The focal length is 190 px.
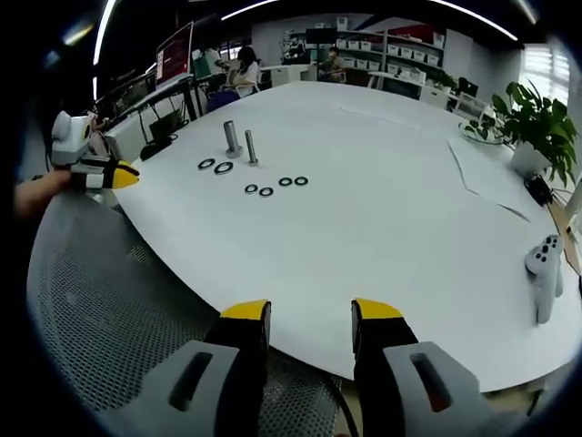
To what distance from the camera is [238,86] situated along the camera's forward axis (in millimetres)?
1823

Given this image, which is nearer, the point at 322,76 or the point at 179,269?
the point at 179,269

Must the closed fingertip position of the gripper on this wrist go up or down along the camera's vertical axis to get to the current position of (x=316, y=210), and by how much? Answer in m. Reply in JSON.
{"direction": "up", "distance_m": 0.063}

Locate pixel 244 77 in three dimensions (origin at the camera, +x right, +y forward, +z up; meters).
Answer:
(-0.693, 1.795, 1.684)

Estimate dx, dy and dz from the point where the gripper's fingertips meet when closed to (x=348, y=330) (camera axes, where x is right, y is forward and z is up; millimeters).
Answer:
(28, 10, -39)

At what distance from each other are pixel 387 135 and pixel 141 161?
26.39 inches

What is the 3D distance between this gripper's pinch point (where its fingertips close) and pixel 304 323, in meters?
0.039

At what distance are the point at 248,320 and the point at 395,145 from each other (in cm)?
39.8

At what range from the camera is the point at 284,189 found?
258mm

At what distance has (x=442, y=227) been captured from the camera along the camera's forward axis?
20.2cm

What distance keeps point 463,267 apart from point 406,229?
9.1 centimetres

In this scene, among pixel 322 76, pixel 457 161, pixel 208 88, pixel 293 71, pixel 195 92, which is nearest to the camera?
pixel 457 161

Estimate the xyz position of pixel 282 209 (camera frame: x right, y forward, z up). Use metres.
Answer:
(-0.023, 0.233, 0.009)

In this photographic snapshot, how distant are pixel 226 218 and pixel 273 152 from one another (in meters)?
0.163

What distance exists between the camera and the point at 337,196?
0.245 meters

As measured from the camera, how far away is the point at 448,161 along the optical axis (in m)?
0.313

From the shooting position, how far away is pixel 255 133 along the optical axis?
402mm

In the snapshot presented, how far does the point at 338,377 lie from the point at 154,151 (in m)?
0.624

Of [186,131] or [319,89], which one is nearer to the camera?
[186,131]

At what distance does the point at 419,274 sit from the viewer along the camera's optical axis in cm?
16.5

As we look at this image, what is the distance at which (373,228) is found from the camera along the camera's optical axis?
0.207m

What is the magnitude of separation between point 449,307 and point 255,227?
232 millimetres

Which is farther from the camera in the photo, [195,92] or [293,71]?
[293,71]

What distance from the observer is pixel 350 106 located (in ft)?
1.774

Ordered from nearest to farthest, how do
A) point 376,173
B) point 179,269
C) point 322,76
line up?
point 179,269 → point 376,173 → point 322,76

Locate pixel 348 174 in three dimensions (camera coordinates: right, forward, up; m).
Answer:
(0.070, 0.277, 0.064)

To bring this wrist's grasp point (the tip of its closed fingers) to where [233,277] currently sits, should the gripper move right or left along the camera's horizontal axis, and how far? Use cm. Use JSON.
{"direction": "left", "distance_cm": 7.9}
